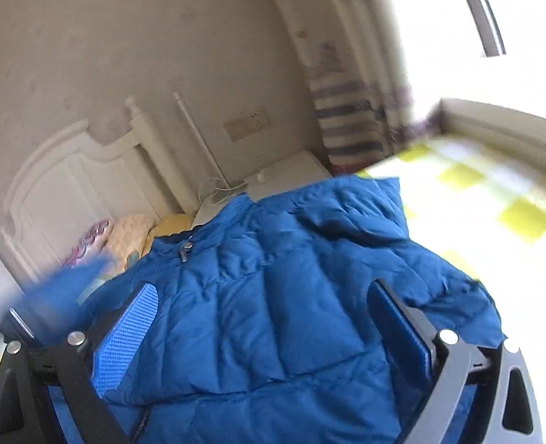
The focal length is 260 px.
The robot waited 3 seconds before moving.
Please tell me the depth of the headboard located at (65, 172) as seen from the camera. Answer in cm. Tell me briefly.
=> Roughly 100 cm from the viewpoint.
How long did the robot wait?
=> The robot waited 3 seconds.
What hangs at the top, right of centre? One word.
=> Curtain
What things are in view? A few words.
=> Blue jacket, headboard, pillows, curtain, checked cloth, gripper
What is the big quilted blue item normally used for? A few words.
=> Wearing to keep warm
